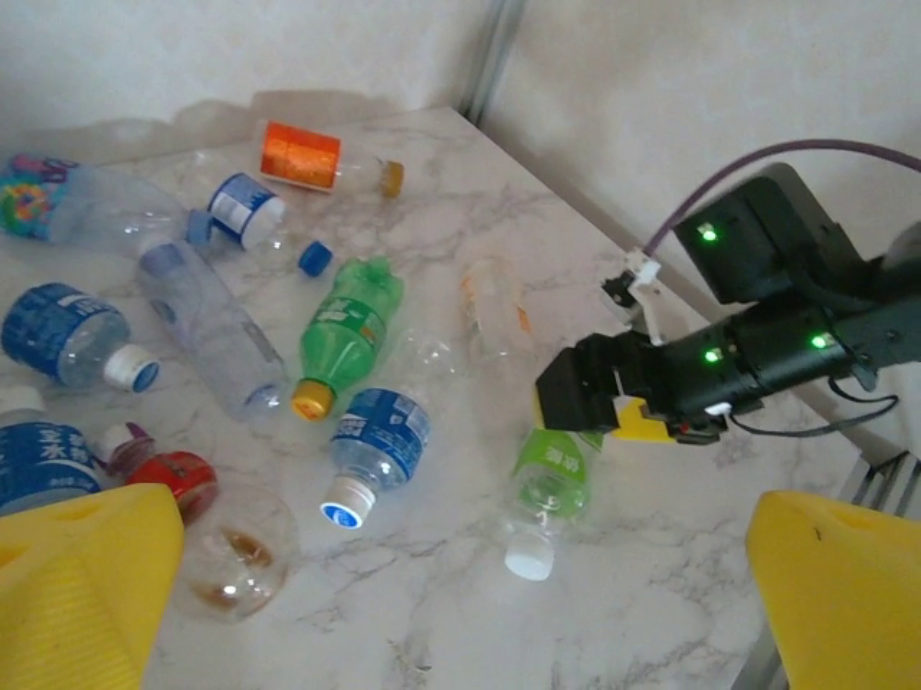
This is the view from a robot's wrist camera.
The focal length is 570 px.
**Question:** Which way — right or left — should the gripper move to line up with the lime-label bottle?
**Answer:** Right

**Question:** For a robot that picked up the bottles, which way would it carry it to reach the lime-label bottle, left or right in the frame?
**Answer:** Right

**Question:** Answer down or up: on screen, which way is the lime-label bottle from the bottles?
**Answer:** Down

